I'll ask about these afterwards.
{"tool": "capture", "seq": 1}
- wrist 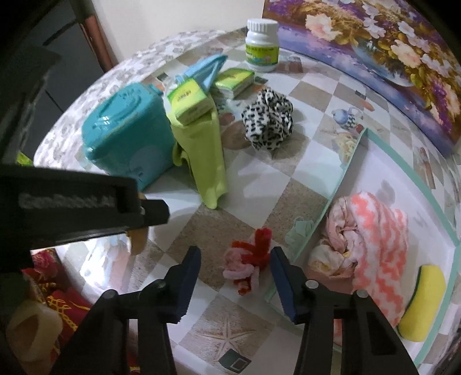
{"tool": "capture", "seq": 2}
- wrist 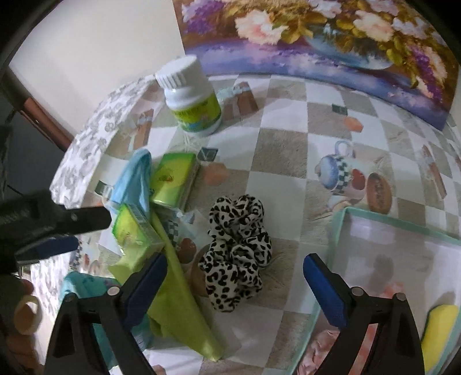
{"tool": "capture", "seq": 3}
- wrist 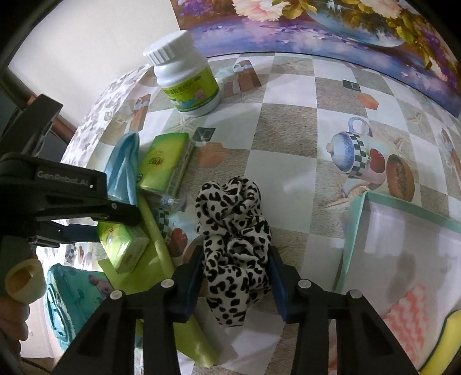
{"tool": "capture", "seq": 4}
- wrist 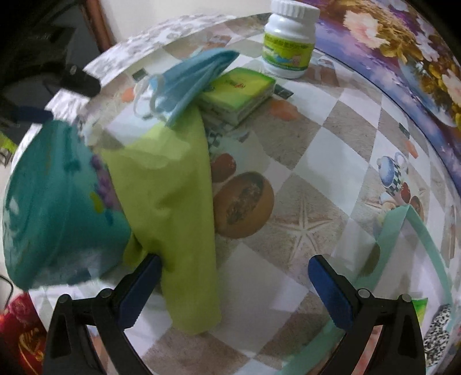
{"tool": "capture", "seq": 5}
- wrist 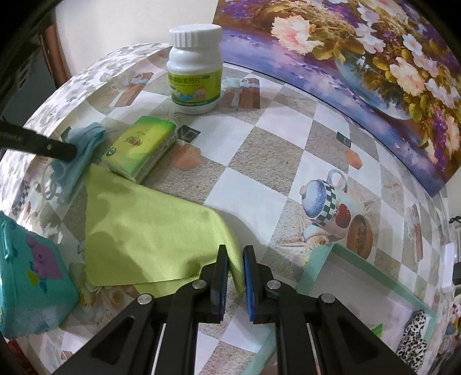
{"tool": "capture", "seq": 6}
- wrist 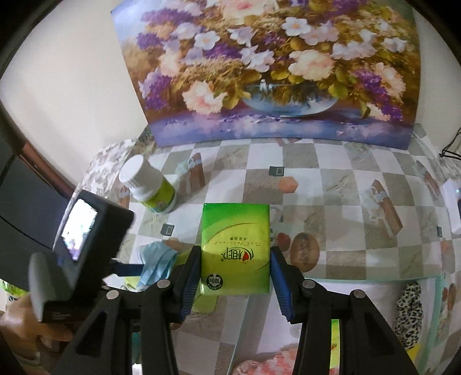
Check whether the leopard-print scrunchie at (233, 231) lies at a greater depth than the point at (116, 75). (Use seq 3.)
no
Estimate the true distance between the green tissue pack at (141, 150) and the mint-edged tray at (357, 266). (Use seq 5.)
about 220 mm
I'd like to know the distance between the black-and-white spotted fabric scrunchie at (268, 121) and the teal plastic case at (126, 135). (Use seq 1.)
about 125 mm
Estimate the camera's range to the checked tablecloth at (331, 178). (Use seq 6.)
about 251 mm
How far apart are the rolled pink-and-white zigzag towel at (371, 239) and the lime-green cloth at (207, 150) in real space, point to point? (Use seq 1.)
about 179 mm
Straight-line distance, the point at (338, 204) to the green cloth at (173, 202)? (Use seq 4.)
about 127 mm
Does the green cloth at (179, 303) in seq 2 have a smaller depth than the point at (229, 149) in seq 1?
yes
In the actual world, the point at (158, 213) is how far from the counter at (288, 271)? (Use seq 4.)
about 97 mm
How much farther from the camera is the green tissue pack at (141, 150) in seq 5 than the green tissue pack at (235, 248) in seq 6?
20 mm
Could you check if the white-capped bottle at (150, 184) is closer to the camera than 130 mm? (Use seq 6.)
no
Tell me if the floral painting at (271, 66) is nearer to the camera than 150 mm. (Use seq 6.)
no
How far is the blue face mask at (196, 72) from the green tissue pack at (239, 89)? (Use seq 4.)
about 40 mm
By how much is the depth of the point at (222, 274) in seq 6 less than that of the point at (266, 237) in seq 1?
34 mm
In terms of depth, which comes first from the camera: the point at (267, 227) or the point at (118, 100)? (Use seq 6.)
the point at (267, 227)
